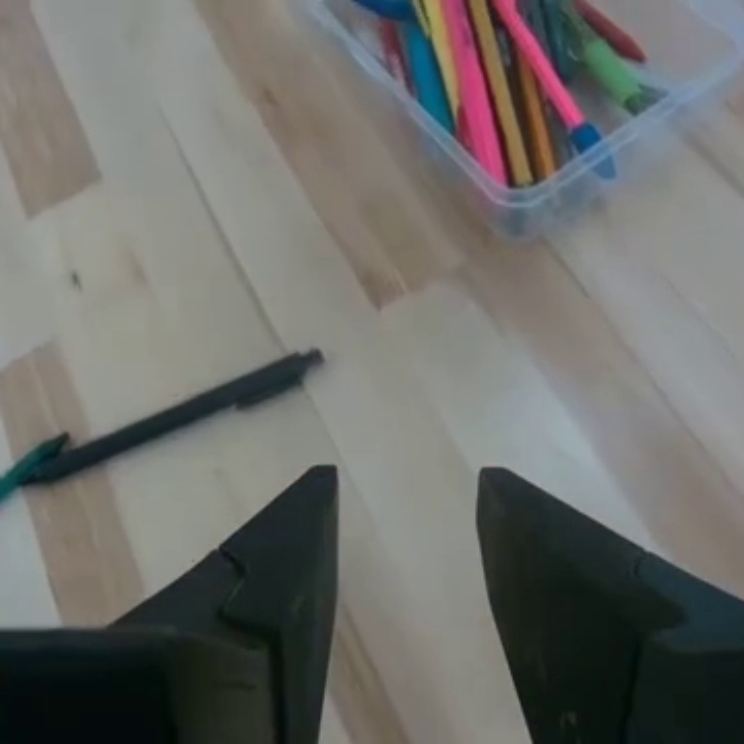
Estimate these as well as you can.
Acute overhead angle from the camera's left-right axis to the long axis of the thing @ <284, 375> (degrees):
21
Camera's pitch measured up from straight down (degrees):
23
